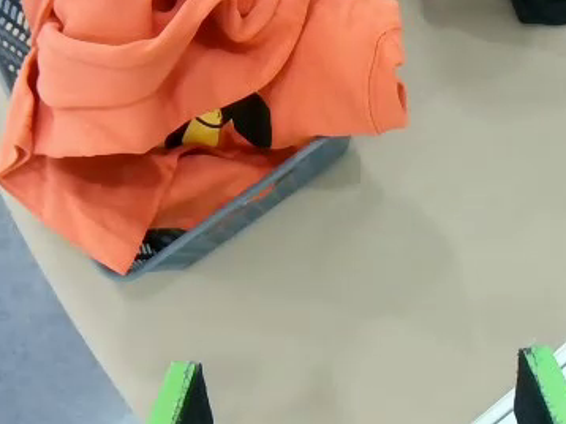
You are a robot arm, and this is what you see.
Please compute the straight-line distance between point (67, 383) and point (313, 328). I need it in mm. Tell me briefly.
Point (67, 383) and point (313, 328) are 1155 mm apart.

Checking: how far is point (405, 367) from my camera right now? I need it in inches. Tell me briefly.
The z-distance from the camera to point (405, 367) is 18.6 in.

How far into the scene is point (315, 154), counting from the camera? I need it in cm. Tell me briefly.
From the viewpoint of this photo, point (315, 154) is 41.5 cm away.

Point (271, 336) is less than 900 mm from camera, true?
yes

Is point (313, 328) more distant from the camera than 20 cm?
yes

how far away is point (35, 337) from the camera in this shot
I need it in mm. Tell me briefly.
Point (35, 337) appears at a camera distance of 1430 mm.

